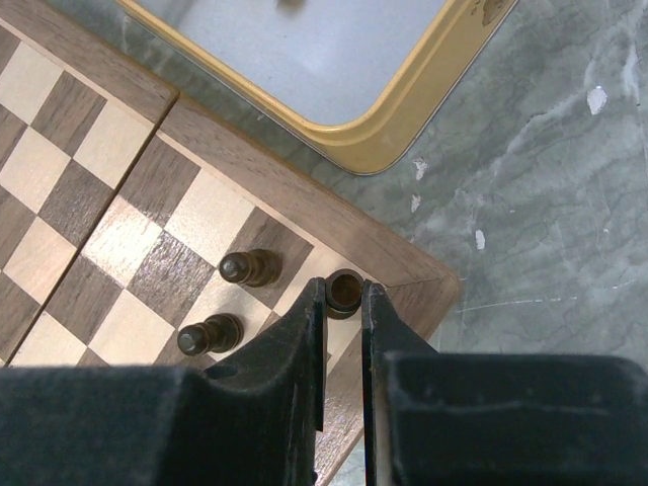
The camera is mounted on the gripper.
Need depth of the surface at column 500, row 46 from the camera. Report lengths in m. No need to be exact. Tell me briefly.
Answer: The distance between the lens and the surface at column 500, row 46 is 0.18 m.
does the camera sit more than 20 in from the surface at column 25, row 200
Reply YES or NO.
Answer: NO
